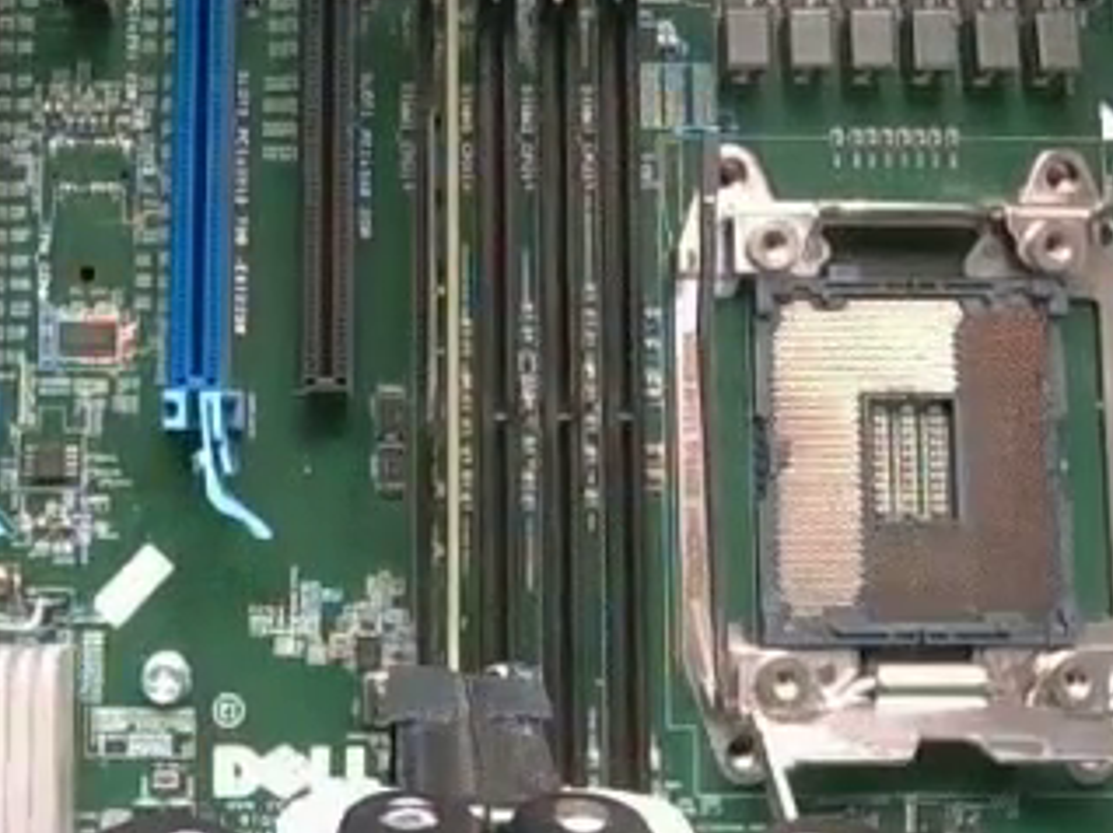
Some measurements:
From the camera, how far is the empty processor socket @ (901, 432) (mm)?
225 millimetres.
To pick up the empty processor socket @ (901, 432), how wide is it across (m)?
0.048 metres.
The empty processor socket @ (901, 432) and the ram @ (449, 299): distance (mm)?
77 millimetres.
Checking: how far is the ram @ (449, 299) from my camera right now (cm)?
22.6 centimetres.
